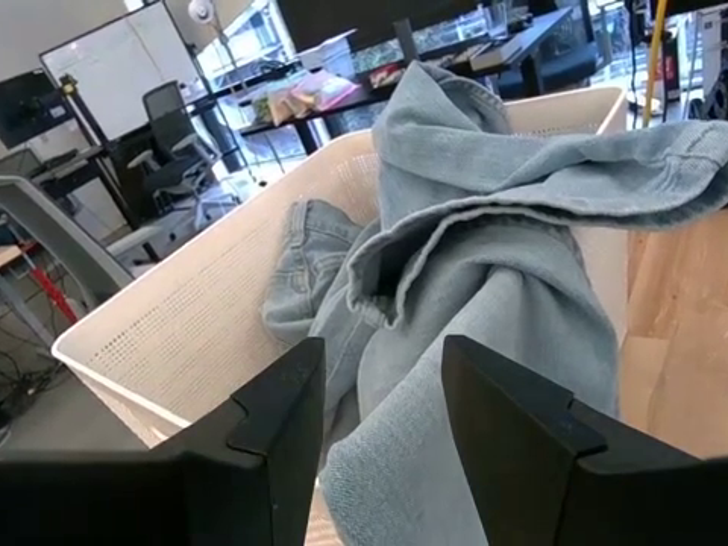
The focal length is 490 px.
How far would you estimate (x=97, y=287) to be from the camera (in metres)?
1.124

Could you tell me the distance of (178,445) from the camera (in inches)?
2.38

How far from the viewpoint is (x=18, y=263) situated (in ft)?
7.056

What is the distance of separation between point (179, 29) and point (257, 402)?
13.990 feet

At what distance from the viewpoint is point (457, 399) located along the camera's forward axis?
0.325ft

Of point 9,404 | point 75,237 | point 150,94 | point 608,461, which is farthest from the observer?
point 150,94

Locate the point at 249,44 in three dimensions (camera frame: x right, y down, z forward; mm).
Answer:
(-826, -1639, 3489)

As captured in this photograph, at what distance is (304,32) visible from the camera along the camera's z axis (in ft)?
10.931

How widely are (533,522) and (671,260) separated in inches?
23.73

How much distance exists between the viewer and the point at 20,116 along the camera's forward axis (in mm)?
2246

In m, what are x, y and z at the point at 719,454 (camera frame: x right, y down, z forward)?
(0.260, 0.133, 0.371)

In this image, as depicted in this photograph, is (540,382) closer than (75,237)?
Yes

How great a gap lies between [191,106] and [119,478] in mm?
3783

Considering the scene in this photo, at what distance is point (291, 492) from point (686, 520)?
4.6cm

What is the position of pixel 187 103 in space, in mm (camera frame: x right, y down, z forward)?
(-1272, -1215, 3462)

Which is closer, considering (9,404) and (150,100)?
(9,404)

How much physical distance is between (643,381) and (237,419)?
0.469 meters

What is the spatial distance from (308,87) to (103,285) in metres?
1.252

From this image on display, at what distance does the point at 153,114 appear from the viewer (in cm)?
320.2

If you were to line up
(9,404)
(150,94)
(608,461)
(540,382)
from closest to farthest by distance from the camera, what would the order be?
(608,461) < (540,382) < (9,404) < (150,94)

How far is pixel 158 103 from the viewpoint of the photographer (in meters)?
3.250

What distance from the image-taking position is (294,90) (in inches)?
79.03

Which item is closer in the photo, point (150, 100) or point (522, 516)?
point (522, 516)
